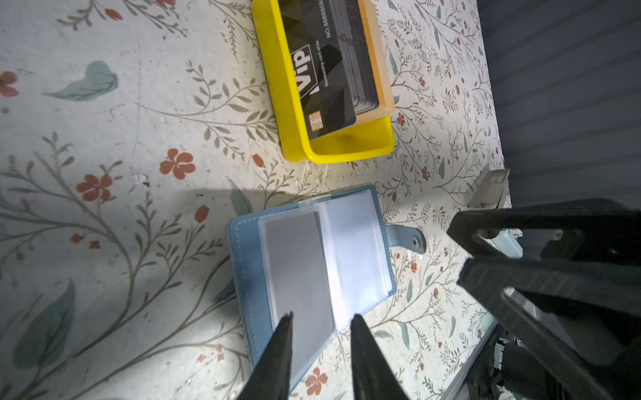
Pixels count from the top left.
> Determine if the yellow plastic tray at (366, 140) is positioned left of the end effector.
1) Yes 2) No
2
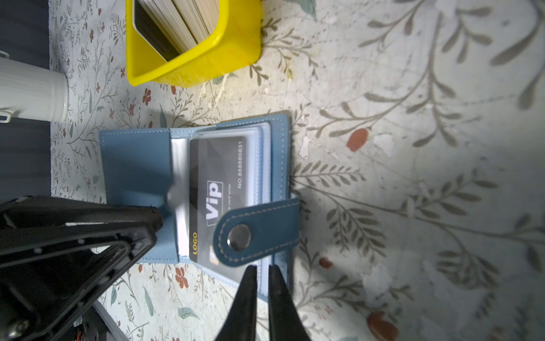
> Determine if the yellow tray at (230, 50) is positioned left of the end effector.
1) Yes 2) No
1
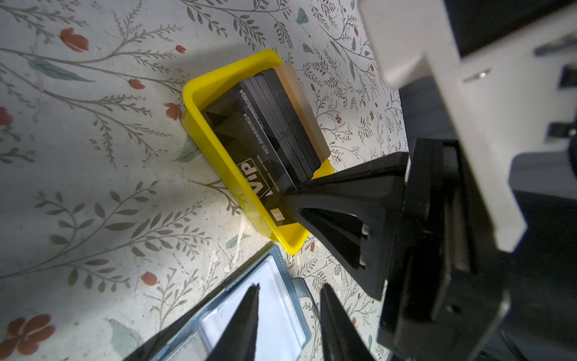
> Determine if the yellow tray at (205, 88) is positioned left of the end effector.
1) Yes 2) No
1
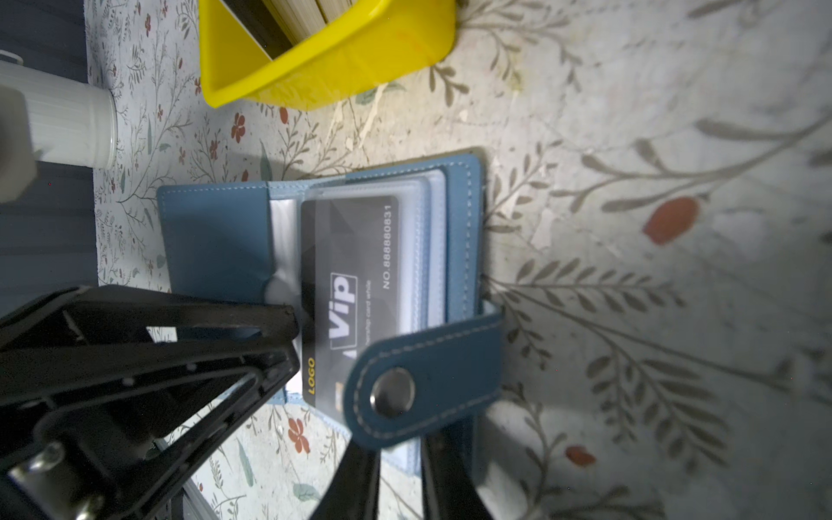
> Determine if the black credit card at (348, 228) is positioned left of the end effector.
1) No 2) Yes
2
